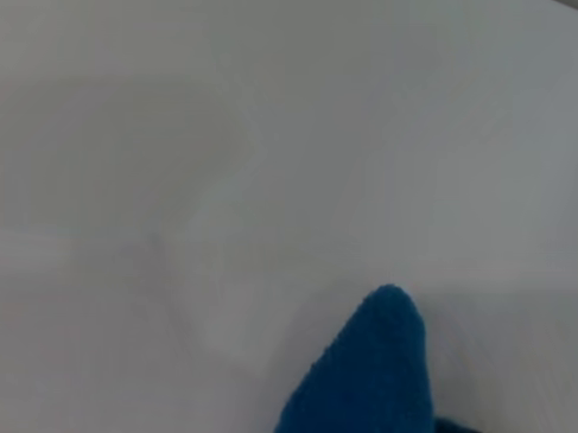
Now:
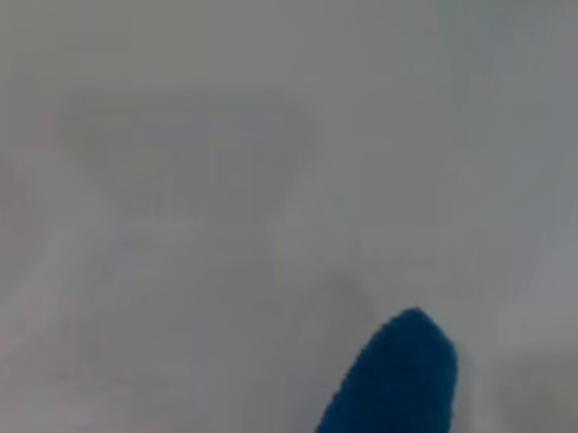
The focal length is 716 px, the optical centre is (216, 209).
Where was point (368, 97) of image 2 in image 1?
[165, 68]
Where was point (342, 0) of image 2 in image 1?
out of view
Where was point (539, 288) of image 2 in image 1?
[353, 259]
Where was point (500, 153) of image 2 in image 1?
[306, 118]
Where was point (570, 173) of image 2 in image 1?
[378, 133]
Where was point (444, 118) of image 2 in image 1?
[247, 84]
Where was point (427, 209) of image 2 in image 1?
[234, 185]
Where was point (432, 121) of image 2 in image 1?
[234, 89]
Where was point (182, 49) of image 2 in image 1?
out of view
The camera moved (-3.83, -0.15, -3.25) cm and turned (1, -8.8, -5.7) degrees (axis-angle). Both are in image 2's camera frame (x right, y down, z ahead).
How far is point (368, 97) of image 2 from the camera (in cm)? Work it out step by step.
Match in image 1: (165, 68)
Lens distortion: small
Without the rotation = (165, 68) rotated by (-1, 8.8, 5.7) degrees = (289, 82)
Disparity in x = 289 - 368 = -79 px
Pixels from centre = 289 - 216 = 73 px
Depth = (focal length * move right - pixels from centre * move ahead) / disparity = (716 * (-3.83) - 73 * (-3.25)) / (-79) = (-2742.28 - (-237.25)) / (-79) = -2505.03 / (-79) = 31.7 cm
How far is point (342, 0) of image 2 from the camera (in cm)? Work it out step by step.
Match in image 1: out of view, so can't triangulate
Estimated depth: about 34.5 cm
